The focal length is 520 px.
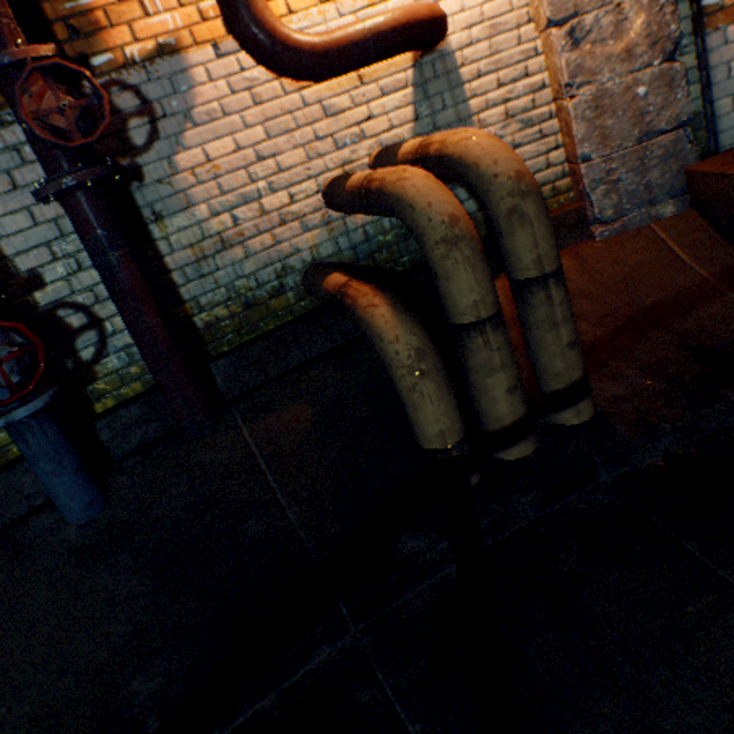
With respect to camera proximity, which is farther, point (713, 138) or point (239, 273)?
point (713, 138)

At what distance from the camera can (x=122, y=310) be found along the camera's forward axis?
2393 millimetres

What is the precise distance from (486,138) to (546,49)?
1.33 meters

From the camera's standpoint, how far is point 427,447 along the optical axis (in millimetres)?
2145

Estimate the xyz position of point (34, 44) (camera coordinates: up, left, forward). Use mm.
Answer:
(1346, 1392, 1967)

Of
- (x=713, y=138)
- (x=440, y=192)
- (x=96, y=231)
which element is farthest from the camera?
(x=713, y=138)

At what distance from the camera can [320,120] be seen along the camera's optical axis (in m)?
2.76

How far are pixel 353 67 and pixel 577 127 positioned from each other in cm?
137

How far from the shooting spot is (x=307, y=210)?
9.52 ft

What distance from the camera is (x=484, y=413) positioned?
222 cm

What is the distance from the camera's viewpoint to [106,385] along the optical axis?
2.72 meters

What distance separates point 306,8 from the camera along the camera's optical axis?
255 centimetres

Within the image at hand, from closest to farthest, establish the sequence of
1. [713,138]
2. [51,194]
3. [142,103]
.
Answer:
[51,194] < [142,103] < [713,138]

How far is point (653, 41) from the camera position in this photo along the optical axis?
273 centimetres

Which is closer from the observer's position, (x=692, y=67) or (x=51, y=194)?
(x=51, y=194)

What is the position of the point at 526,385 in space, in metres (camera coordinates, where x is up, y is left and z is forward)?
(-0.08, -0.78, 2.64)

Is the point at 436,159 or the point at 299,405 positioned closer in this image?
the point at 436,159

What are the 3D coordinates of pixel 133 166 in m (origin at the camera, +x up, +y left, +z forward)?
(1.03, 1.20, 2.50)

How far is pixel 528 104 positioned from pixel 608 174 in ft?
2.05

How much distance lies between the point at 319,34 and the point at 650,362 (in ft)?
7.22

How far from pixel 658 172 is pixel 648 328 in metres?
1.05

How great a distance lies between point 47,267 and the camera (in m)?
2.45

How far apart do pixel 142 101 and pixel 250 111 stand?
0.55 m
